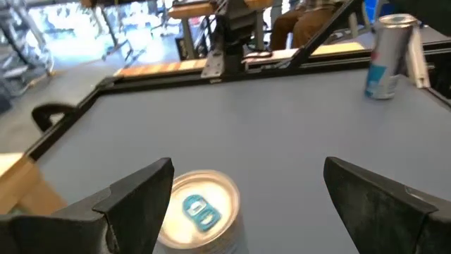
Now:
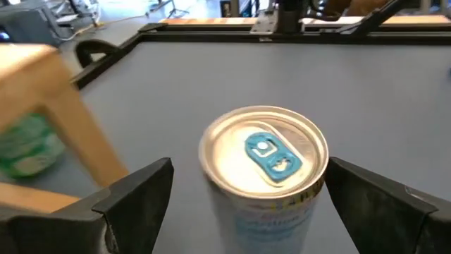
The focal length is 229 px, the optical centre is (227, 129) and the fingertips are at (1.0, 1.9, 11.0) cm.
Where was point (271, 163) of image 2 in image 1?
[200, 218]
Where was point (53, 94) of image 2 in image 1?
[27, 191]
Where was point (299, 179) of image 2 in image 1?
[220, 226]
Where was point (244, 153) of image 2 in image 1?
[181, 214]
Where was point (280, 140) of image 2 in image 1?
[206, 198]
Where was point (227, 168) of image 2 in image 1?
[172, 228]
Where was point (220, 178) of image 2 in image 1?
[169, 238]
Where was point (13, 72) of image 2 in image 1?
out of view
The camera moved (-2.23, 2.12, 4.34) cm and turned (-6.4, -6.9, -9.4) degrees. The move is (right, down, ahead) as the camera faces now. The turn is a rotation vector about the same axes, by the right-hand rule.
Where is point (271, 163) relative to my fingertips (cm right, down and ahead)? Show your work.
Match in image 1: (200, 218)
Lens distortion: small
Corrected for the turn = (200, 218) rotated by (6.4, 6.9, 9.4) degrees = (217, 186)
Parallax in x = 217 - 271 = -54 px
Pixels from centre = 217 - 227 = -10 px
Depth = (focal length · move right - pixels from centre · move ahead) / parallax = (229 · (-2.23) - (-10) · 4.34) / (-54) = (-510.67 - (-43.4)) / (-54) = -467.27 / (-54) = 8.7 cm
Right of the camera = (x - centre x) · depth / focal length = (271 - 227) · 8.7 / 229 = 1.7 cm
Down from the camera = (y - centre y) · depth / focal length = (163 - 129) · 8.7 / 229 = 1.3 cm
From the fingertips = (right, down, depth) - fingertips = (1.7, 1.3, 8.7) - (1.0, 1.9, 11.0) = (0.7, -0.6, -2.3) cm
Would closing now pinch that exact spot? maybe
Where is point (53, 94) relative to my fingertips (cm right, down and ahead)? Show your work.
Match in image 1: (27, 191)
Lens distortion: small
Corrected for the turn = (27, 191) rotated by (6.4, 6.9, 9.4) degrees = (69, 132)
Parallax in y = 132 - 94 = 38 px
Pixels from centre = 132 - 129 = 3 px
Depth = (focal length · move down - pixels from centre · move ahead) / parallax = (229 · 2.12 - 3 · 4.34) / 38 = (485.48 - 13.02) / 38 = 472.46 / 38 = 12.4 cm
Right of the camera ≈ -9.6 cm
Down from the camera ≈ -1.9 cm
From the fingertips = (right, down, depth) - fingertips = (-9.6, -1.9, 12.4) - (1.0, 1.9, 11.0) = (-10.6, -3.8, 1.4) cm
Would closing now pinch that exact spot? no
